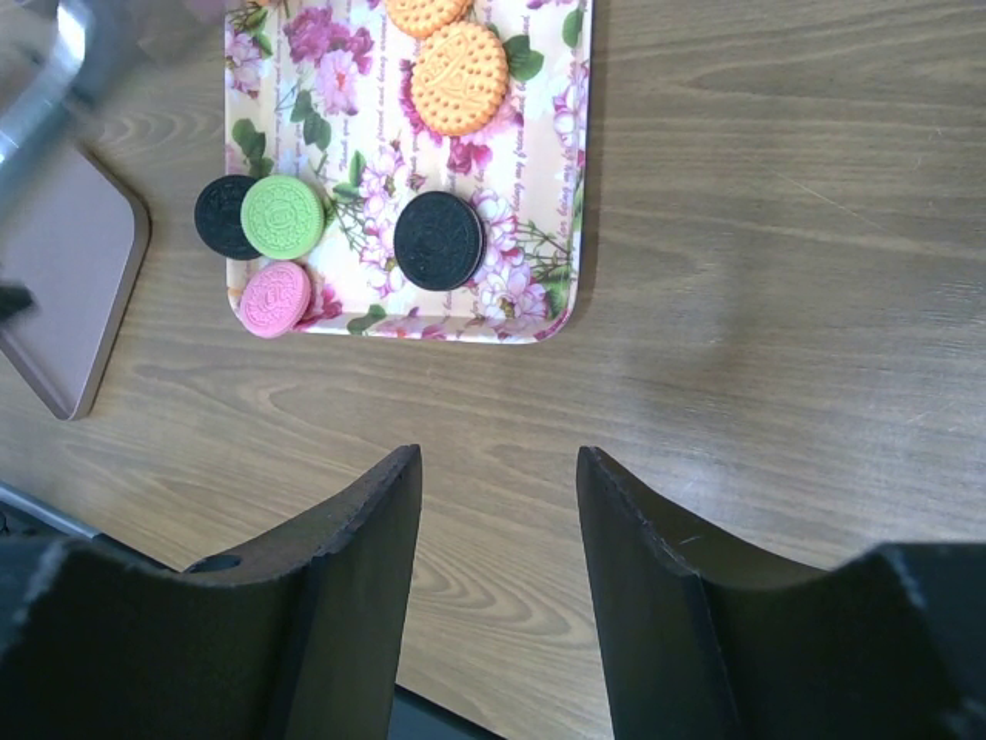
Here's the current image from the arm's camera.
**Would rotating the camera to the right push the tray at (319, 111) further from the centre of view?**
yes

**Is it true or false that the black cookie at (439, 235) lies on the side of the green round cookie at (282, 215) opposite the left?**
true

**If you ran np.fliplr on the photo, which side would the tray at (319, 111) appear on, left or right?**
right

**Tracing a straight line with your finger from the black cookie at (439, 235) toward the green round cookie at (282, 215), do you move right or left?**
left

